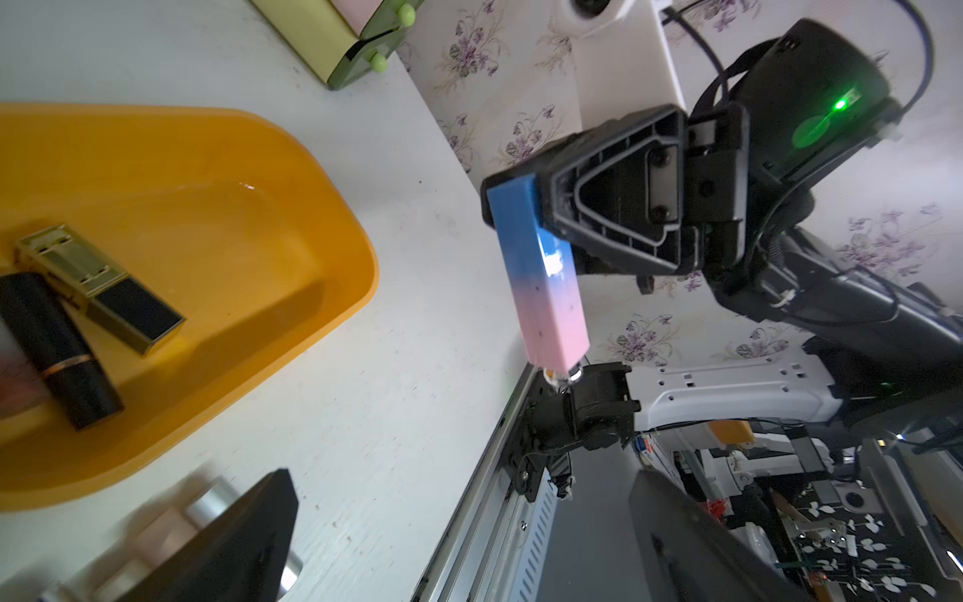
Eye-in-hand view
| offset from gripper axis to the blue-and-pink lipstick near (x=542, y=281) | right 2.4cm, then up 3.8cm |
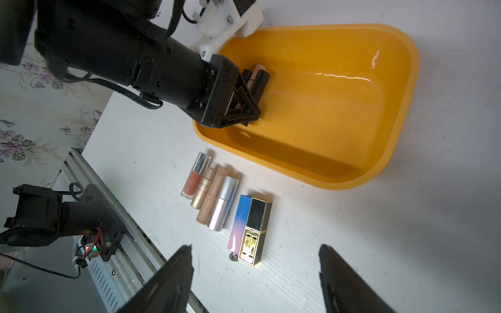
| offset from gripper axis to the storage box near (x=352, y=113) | right 12.6cm, then up 3.3cm |
